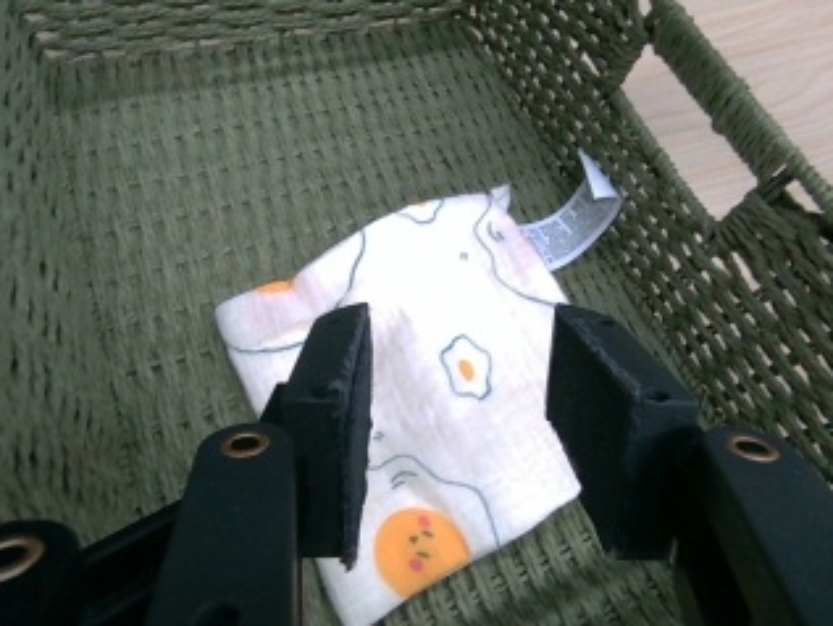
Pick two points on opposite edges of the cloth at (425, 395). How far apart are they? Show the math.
True size ≈ 14.5 cm
Endpoints: (357, 231), (490, 552)
Size in pixels = √((490 - 357)² + (552 - 231)²) = 347 px
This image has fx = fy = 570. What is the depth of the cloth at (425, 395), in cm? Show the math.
Distance from the camera = focal length · true size / size in pixels = 570 · 14.5 / 347 = 23.8 cm
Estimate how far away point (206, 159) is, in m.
0.30
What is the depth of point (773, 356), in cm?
22.5
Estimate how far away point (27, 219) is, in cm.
20.2
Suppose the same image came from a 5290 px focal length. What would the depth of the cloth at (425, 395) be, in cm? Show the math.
Distance from the camera = focal length · true size / size in pixels = 5290 · 14.5 / 347 = 221.1 cm
